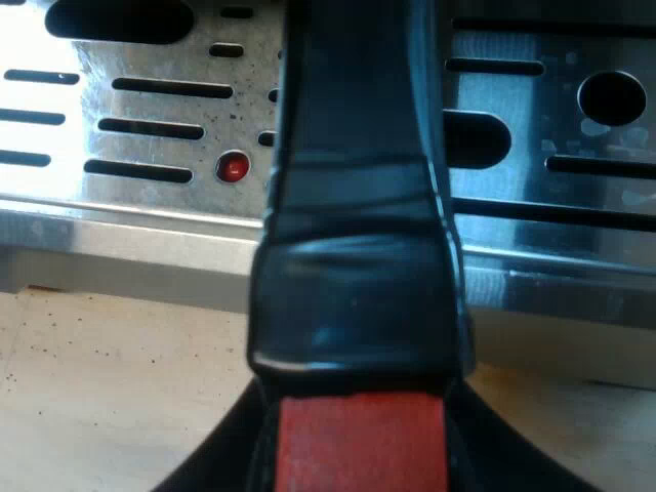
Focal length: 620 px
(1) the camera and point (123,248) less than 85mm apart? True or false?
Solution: False
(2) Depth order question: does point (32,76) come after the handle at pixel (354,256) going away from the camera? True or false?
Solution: True
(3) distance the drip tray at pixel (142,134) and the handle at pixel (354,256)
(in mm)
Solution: Approx. 141mm
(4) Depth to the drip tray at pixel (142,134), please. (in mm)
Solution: Approx. 206mm
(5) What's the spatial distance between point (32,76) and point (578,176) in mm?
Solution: Approx. 184mm
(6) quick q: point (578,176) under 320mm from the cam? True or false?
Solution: True
